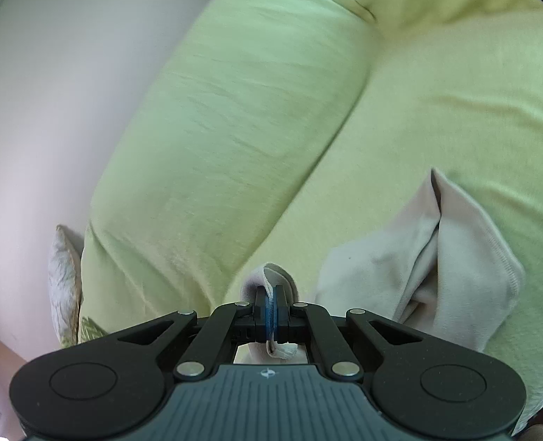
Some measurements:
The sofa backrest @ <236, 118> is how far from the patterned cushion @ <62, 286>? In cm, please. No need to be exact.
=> 95 cm
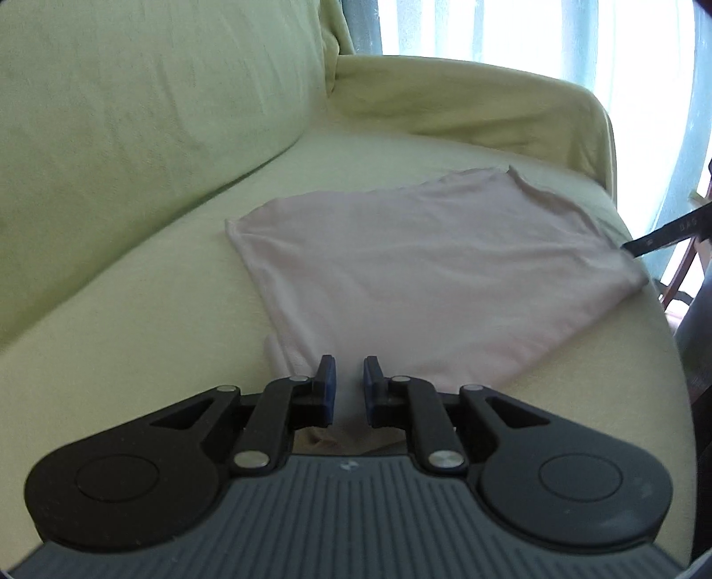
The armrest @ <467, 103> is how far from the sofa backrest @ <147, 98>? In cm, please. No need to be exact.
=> 55 cm
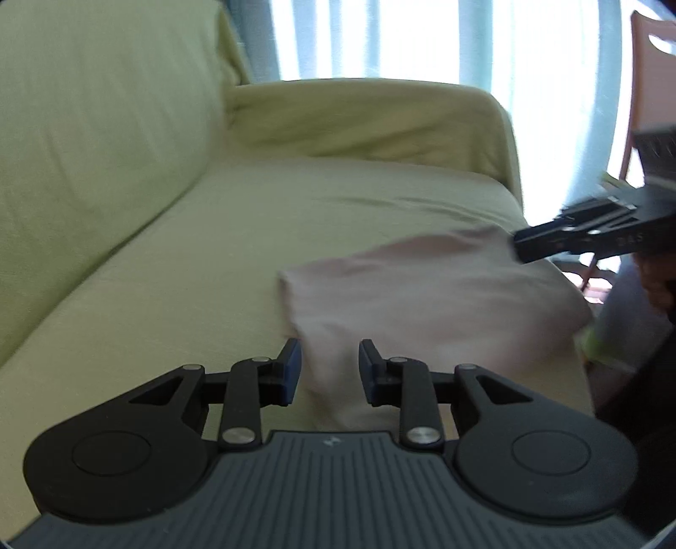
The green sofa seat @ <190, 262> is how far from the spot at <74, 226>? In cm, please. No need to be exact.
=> 18 cm
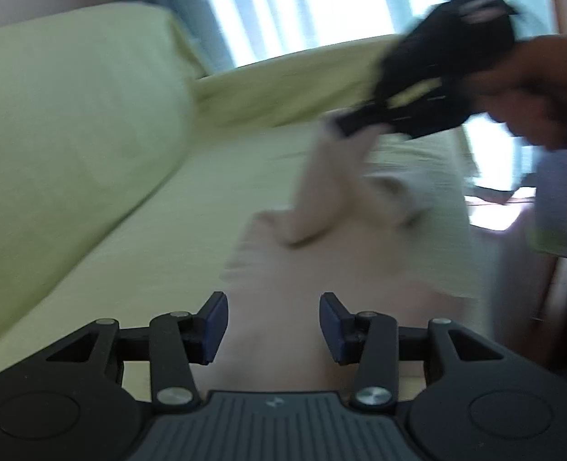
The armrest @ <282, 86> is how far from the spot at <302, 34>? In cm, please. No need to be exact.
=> 20 cm
